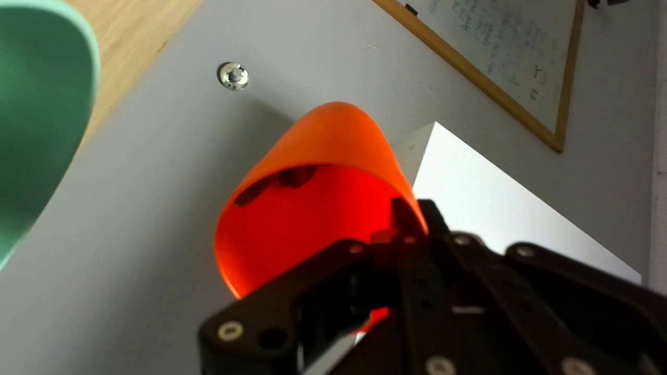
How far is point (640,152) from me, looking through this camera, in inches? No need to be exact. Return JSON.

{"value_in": 45}

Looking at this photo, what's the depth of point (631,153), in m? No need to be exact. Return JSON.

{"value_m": 1.12}

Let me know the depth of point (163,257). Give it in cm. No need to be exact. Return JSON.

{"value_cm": 57}

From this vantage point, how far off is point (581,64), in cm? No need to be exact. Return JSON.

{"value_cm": 107}

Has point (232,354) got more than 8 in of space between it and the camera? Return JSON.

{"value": false}

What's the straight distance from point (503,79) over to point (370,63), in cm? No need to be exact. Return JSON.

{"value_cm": 37}

